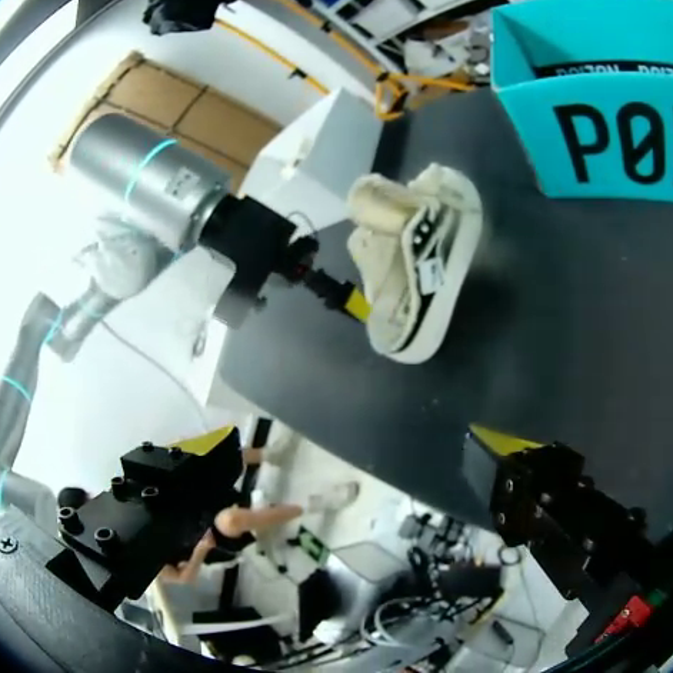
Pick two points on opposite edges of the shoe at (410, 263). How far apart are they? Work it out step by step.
Real span ≈ 13.3 cm
Endpoints: (354, 262), (468, 265)
Span in the image = √((468 - 354)² + (265 - 262)²) = 114 px
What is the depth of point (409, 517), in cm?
84.5
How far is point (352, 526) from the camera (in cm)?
113.4
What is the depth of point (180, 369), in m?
1.42
